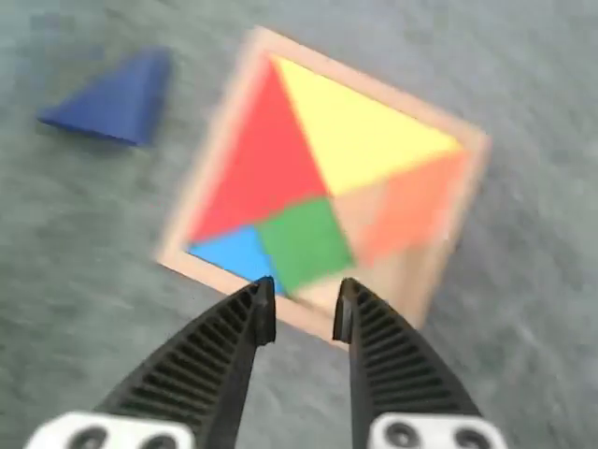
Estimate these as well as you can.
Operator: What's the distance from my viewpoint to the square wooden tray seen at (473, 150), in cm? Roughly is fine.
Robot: It's about 20 cm away.
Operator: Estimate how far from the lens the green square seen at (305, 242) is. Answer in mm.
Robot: About 194 mm.
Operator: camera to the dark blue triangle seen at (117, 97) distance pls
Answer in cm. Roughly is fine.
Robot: It's about 19 cm away.
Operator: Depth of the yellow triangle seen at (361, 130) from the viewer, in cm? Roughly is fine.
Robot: Close to 20 cm.
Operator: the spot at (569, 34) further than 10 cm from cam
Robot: Yes
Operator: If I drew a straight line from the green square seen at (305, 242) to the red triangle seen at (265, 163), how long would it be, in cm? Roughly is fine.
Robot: 4 cm
